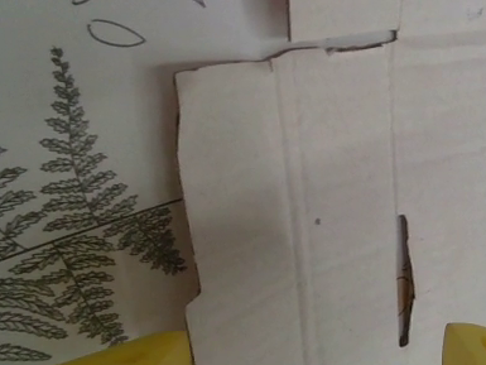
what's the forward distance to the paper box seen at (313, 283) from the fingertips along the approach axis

roughly 29 millimetres

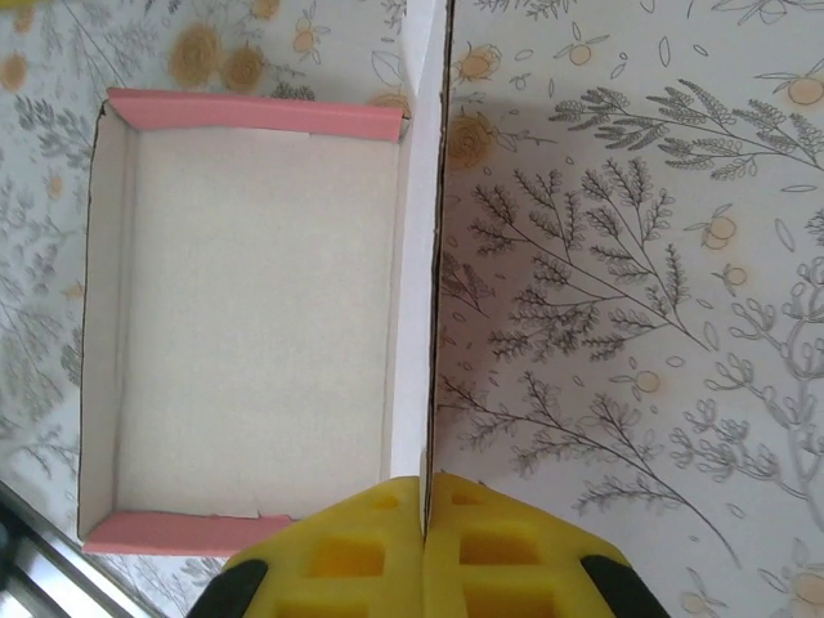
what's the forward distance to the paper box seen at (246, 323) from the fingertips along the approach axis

roughly 151 millimetres

